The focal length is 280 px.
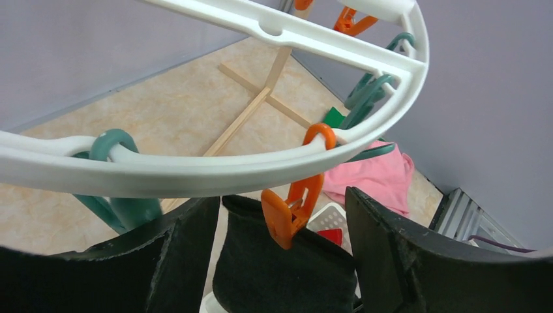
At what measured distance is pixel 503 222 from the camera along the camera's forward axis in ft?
2.497

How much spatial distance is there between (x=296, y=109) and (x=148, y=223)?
2.184ft

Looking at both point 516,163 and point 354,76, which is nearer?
point 516,163

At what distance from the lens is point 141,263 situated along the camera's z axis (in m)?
0.067

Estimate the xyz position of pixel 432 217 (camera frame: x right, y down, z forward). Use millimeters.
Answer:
(383, 155, 710)

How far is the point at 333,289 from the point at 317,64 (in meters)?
0.827

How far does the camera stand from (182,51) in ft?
2.210

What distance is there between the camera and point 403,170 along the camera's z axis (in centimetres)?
68.5

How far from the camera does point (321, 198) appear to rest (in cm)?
62.5

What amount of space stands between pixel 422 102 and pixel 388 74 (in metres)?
0.668

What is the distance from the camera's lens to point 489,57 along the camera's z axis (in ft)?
1.946

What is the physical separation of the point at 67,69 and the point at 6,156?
0.551 meters

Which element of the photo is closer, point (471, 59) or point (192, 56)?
point (471, 59)

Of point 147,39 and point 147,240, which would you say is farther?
point 147,39

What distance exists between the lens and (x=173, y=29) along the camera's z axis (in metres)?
0.608

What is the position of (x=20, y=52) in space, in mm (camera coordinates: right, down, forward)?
(-394, -158, 423)

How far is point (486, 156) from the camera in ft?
2.303

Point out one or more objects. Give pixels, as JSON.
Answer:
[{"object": "black sock", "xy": [280, 267]}]
